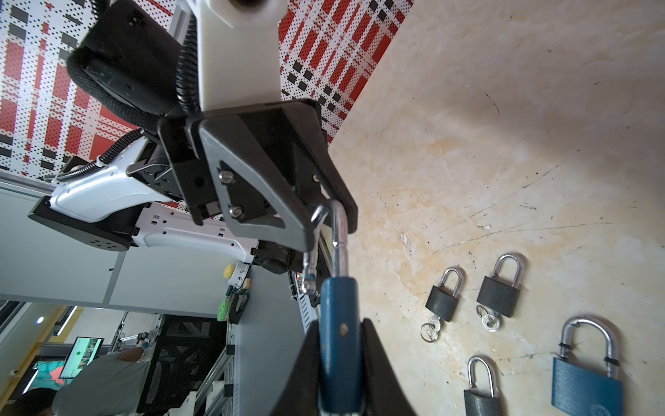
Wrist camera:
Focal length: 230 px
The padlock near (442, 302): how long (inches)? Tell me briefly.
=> The real-world length of the padlock near (442, 302) comes to approximately 2.4 inches.
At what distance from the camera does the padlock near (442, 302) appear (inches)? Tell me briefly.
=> The padlock near (442, 302) appears at a camera distance of 11.2 inches.
